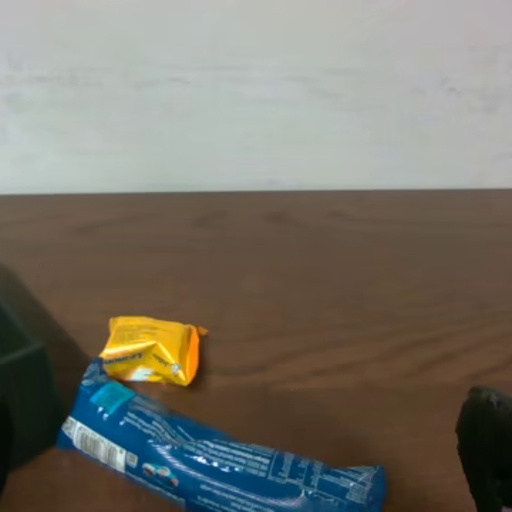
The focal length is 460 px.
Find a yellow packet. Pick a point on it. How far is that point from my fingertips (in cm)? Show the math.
Where the fingertips would meet: pixel (231, 423), depth ≈ 9.5 cm
Yellow packet: pixel (148, 354), depth ≈ 30.8 cm
Forward = object depth − fingertip depth = 30.8 − 9.5 = 21.3 cm
Right of the fingertips ≈ -5.5 cm
Down from the fingertips ≈ 3.2 cm
Distance = √(forward² + right² + down²) = √(21.3² + (-5.5)² + 3.2²) = 22.2 cm
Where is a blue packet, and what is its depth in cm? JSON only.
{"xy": [215, 474], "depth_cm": 22.2}
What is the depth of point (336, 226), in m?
0.523
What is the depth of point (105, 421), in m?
0.245
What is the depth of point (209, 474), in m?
0.223
